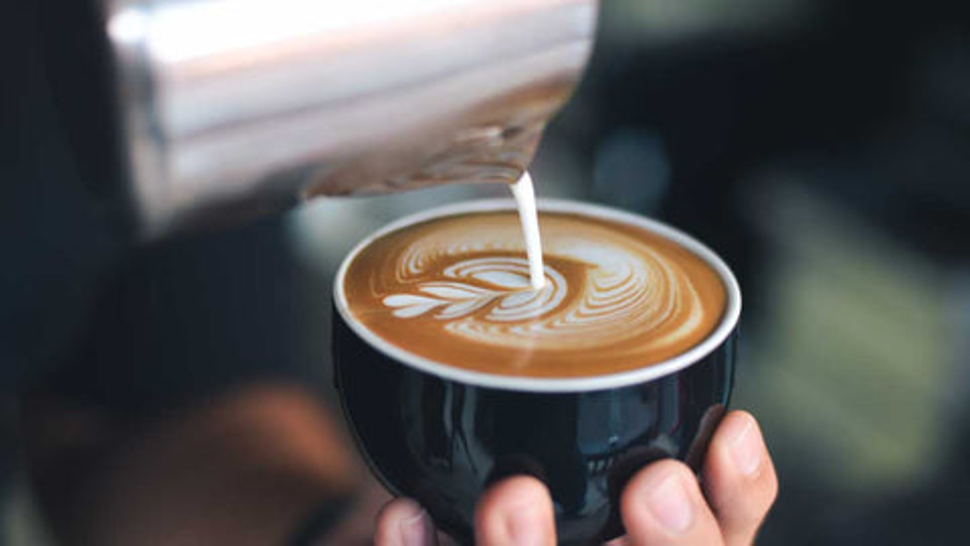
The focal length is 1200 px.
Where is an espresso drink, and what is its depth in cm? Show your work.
Pixel: (520, 320)
Edge pixels: (342, 288), (722, 304)
Size in the image = √((722 - 342)² + (304 - 288)²) = 380 px
Real size ≈ 9.6 cm
Distance from the camera = focal length × real size / size in the image = 1200 × 9.6 / 380 = 30.3 cm
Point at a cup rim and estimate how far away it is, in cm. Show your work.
Pixel: (532, 381)
Edge pixels: (334, 296), (738, 308)
Size in the image = √((738 - 334)² + (308 - 296)²) = 404 px
Real size ≈ 9.2 cm
Distance from the camera = focal length × real size / size in the image = 1200 × 9.2 / 404 = 27.3 cm
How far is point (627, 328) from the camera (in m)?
0.289
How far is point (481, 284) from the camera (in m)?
0.314
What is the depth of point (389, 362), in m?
0.264
